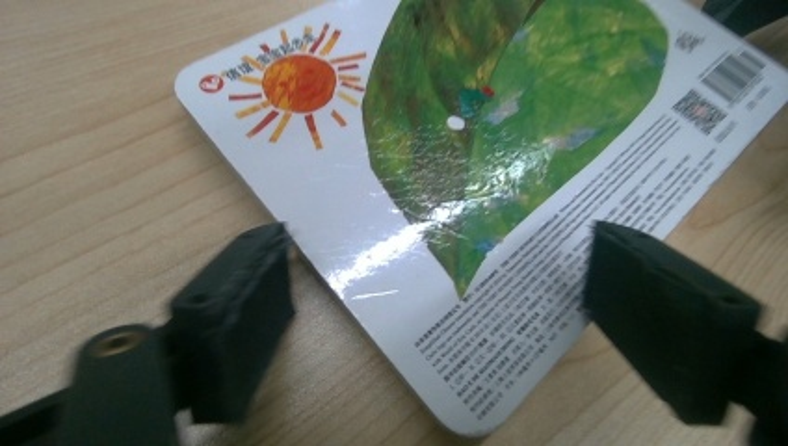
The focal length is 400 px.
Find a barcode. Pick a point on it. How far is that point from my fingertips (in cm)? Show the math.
Where the fingertips would meet: at (428, 249), depth ≈ 11.4 cm
Barcode: at (731, 77), depth ≈ 14.7 cm
Ahead = object depth - fingertip depth = 14.7 - 11.4 = 3.3 cm
Right of the fingertips ≈ 11.4 cm
Down from the fingertips ≈ -6.1 cm
Distance = sqrt(ahead^2 + right^2 + down^2) = sqrt(3.3^2 + 11.4^2 + (-6.1)^2) = 13.3 cm
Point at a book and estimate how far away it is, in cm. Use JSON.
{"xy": [439, 129], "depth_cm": 10.9}
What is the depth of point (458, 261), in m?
0.094
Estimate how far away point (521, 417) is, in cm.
10.1
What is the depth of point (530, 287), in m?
0.094
